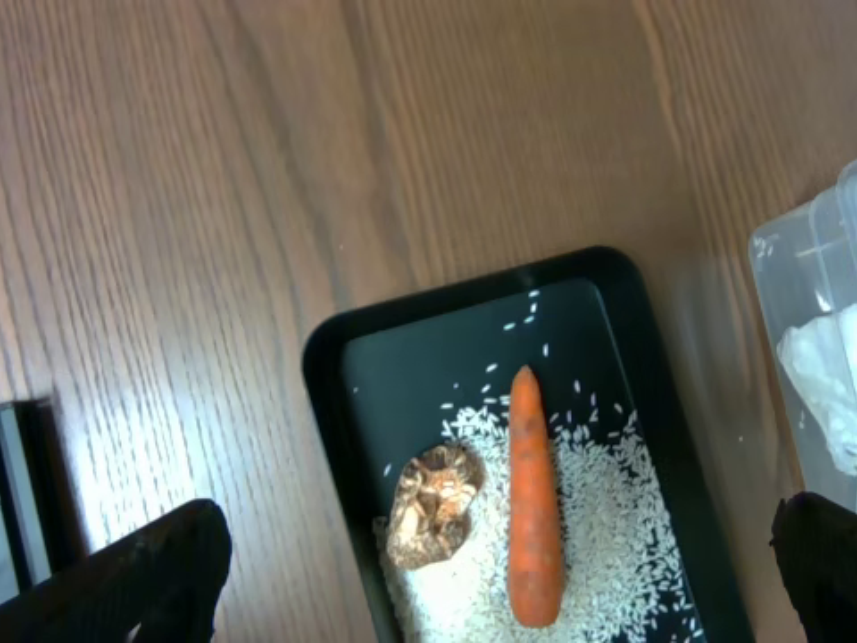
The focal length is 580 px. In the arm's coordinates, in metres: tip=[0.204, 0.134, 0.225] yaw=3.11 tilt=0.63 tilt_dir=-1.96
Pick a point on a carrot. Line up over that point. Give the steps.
Carrot: pixel (532, 529)
Where the gripper would land: (393, 435)
Error right in the picture ≈ 0.073 m
Error up in the picture ≈ -0.048 m
Picture right, in the arm's axes = (cos(yaw), sin(yaw)) = (cos(3.11), sin(3.11)) = (-1.000, 0.032)
Picture up, in the arm's axes = (-sin(yaw), cos(yaw)) = (-0.032, -1.000)
Move = error right × picture right + error up × picture up = 0.073 × (-1.000, 0.032) + (-0.048) × (-0.032, -1.000) = (-0.071, 0.050) m
Target = tip + move = (0.204, 0.134) + (-0.071, 0.050) = (0.133, 0.184) m
Length of the move = √((-0.071)² + 0.050²) = 0.087 m
Already lined up (within 0.02 m)? 0.087 ≥ 0.02, so no
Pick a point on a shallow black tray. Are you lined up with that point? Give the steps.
Shallow black tray: pixel (402, 349)
Where the gripper would land: (393, 435)
Error right in the picture ≈ 0.003 m
Error up in the picture ≈ 0.048 m
Picture right, in the arm's axes = (cos(yaw), sin(yaw)) = (cos(3.11), sin(3.11)) = (-1.000, 0.032)
Picture up, in the arm's axes = (-sin(yaw), cos(yaw)) = (-0.032, -1.000)
Move = error right × picture right + error up × picture up = 0.003 × (-1.000, 0.032) + 0.048 × (-0.032, -1.000) = (-0.005, -0.048) m
Target = tip + move = (0.204, 0.134) + (-0.005, -0.048) = (0.199, 0.086) m
Length of the move = √((-0.005)² + (-0.048)²) = 0.048 m
Lined up (within 0.02 m)? 0.048 ≥ 0.02, so no
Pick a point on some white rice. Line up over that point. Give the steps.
White rice: pixel (450, 597)
Where the gripper would land: (393, 435)
Error right in the picture ≈ 0.034 m
Error up in the picture ≈ -0.086 m
Picture right, in the arm's axes = (cos(yaw), sin(yaw)) = (cos(3.11), sin(3.11)) = (-1.000, 0.032)
Picture up, in the arm's axes = (-sin(yaw), cos(yaw)) = (-0.032, -1.000)
Move = error right × picture right + error up × picture up = 0.034 × (-1.000, 0.032) + (-0.086) × (-0.032, -1.000) = (-0.031, 0.087) m
Target = tip + move = (0.204, 0.134) + (-0.031, 0.087) = (0.173, 0.221) m
Length of the move = √((-0.031)² + 0.087²) = 0.092 m
Already lined up (within 0.02 m)? 0.092 ≥ 0.02, so no
